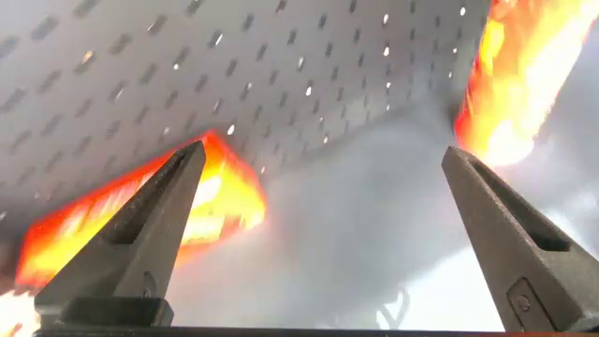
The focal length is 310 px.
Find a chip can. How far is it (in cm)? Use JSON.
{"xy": [515, 84], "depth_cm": 20.7}
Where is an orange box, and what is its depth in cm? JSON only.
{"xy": [223, 195], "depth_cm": 24.9}
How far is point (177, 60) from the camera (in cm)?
19.2
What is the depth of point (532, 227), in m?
0.086
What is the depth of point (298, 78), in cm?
24.2
